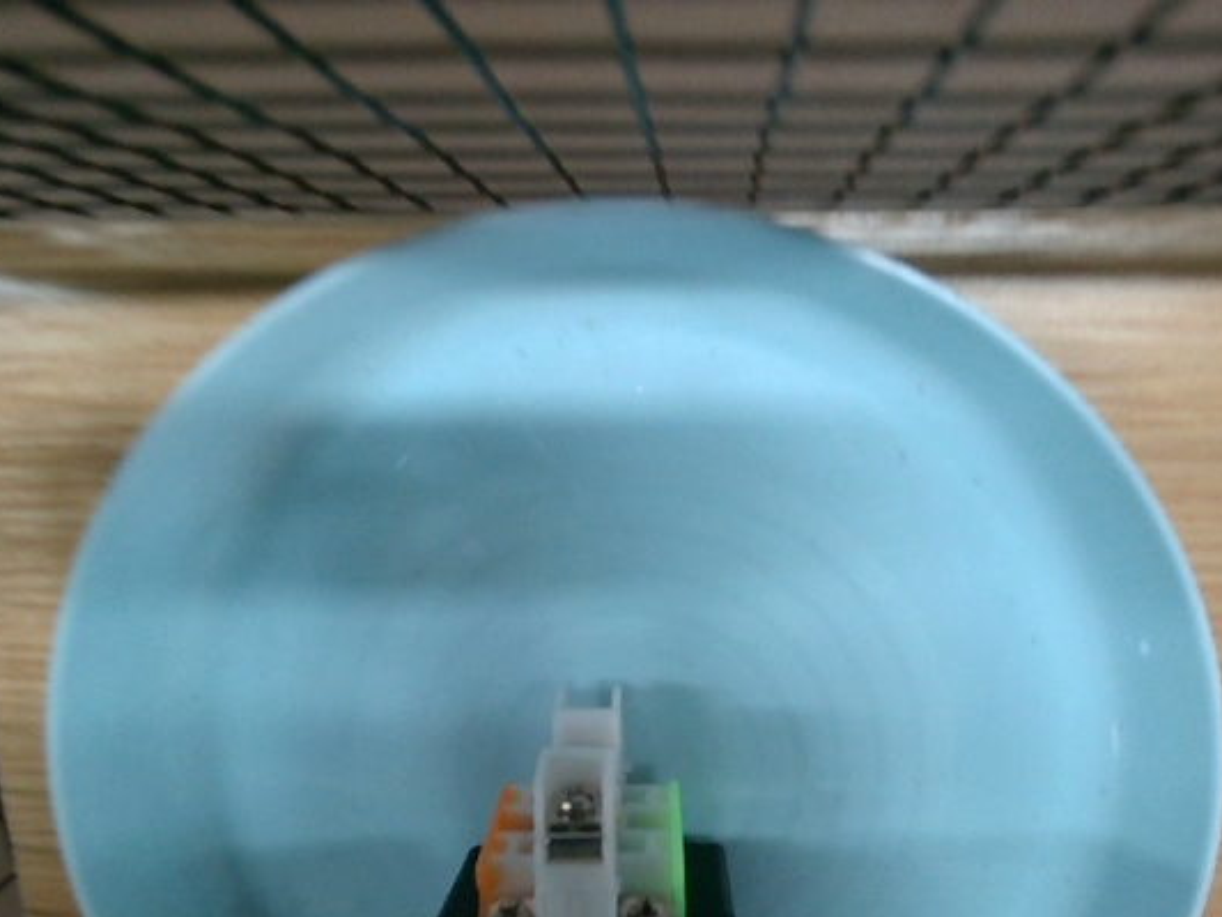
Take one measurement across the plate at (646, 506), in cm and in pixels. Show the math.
Actual size ≈ 18.6 cm
Edge pixels: (69, 581), (1217, 666)
Size in the image = √((1217 - 69)² + (666 - 581)²) = 1151 px
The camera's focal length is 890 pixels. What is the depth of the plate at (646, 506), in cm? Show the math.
Distance from the camera = focal length · actual size / size in the image = 890 · 18.6 / 1151 = 14.4 cm
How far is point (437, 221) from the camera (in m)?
0.15
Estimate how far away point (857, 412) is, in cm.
14.7
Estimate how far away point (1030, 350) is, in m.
0.15
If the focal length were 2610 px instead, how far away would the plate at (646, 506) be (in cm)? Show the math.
Distance from the camera = focal length · actual size / size in the image = 2610 · 18.6 / 1151 = 42.2 cm
